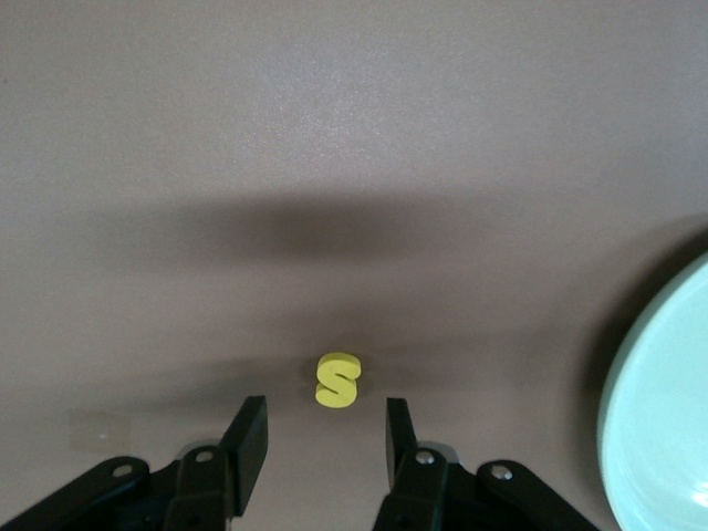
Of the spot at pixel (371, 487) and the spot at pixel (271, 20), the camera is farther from the spot at pixel (371, 487).
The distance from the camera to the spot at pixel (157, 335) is 20.1 centimetres.
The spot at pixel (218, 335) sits 20.2 centimetres from the camera.
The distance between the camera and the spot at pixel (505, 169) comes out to 18.8 centimetres.
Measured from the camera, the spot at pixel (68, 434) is 21.0 centimetres away.
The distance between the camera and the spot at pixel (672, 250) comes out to 19.6 centimetres.
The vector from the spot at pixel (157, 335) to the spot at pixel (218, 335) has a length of 2.9 centimetres.
